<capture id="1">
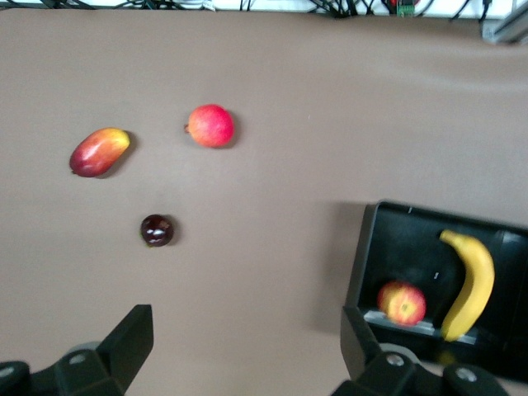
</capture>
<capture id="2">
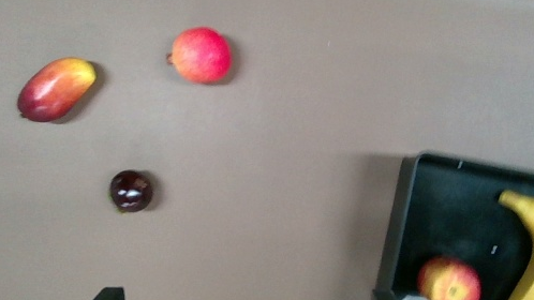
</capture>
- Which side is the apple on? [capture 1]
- right
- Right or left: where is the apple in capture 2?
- right
